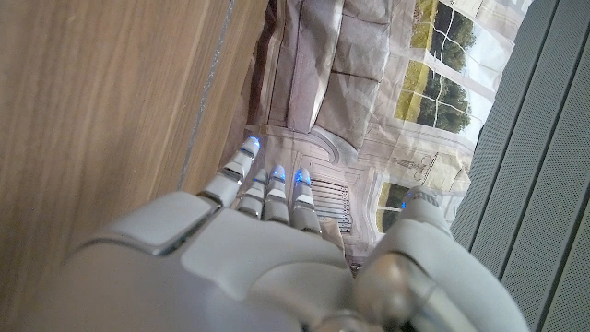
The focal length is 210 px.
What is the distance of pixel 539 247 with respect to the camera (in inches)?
41.08

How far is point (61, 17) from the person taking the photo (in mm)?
113

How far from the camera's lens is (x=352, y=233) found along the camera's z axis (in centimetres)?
62.5

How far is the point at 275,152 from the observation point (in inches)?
22.58

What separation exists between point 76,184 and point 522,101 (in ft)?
6.280

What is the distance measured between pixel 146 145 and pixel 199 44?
141 millimetres

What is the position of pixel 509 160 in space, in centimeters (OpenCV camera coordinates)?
(129.1, -7.6, 126.4)

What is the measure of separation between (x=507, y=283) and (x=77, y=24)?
169.1cm

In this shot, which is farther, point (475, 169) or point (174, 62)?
point (475, 169)

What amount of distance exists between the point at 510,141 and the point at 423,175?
110.5 centimetres

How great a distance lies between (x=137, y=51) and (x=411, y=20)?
0.708m

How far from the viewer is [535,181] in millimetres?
1152

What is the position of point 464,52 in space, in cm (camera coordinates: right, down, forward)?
(52.9, -35.8, 65.9)

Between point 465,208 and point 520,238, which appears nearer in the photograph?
point 520,238

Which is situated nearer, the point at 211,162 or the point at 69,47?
the point at 69,47

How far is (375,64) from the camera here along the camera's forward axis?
584mm

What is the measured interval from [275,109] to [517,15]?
0.908 metres

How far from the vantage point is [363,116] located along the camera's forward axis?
2.025ft

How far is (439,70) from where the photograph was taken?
0.614 metres

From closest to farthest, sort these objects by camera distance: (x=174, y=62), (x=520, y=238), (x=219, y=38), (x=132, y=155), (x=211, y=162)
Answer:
(x=132, y=155)
(x=174, y=62)
(x=219, y=38)
(x=211, y=162)
(x=520, y=238)

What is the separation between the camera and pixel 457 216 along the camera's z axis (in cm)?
132.4

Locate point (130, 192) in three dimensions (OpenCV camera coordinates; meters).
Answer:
(-0.181, 0.019, 0.223)

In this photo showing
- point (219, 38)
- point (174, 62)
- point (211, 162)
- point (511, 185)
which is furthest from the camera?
point (511, 185)
